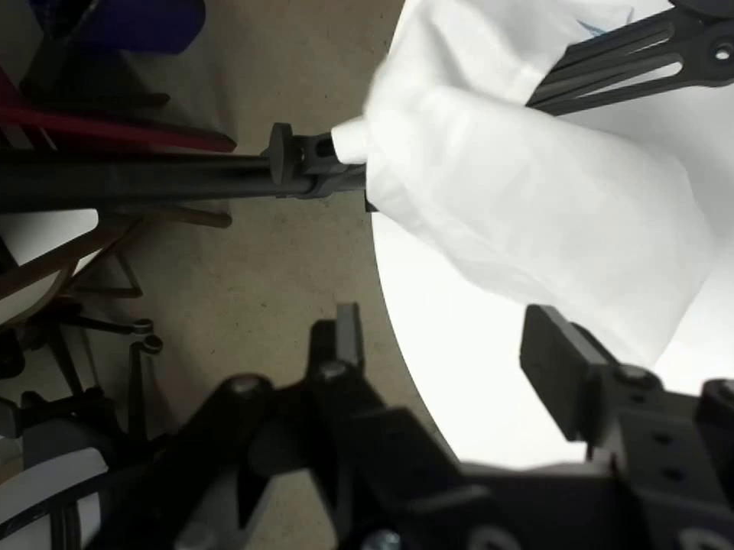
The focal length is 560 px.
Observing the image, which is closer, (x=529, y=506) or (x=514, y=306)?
(x=529, y=506)

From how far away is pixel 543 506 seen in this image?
92 mm

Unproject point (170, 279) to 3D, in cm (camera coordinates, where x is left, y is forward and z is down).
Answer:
(63.9, 178.8, 1.6)

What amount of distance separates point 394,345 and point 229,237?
589mm

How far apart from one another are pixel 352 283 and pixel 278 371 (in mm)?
380

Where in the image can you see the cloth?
[537,183]

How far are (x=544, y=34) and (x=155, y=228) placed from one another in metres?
1.680

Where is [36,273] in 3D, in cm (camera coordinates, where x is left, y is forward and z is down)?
(66.2, 109.0, -0.2)

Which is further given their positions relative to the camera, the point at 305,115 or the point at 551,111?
the point at 305,115

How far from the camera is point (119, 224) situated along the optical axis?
1.316 metres

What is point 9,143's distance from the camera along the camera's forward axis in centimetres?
116.0

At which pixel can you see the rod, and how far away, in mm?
(642, 61), 264 mm

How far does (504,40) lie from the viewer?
273mm

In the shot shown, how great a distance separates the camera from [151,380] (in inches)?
75.43

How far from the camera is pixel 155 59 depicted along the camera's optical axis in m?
1.647

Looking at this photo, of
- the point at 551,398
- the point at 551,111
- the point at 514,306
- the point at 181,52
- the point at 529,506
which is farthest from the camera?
the point at 181,52

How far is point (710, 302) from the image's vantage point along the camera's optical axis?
1.636 ft

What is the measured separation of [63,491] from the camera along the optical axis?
4.236 feet

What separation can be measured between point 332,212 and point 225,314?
503mm
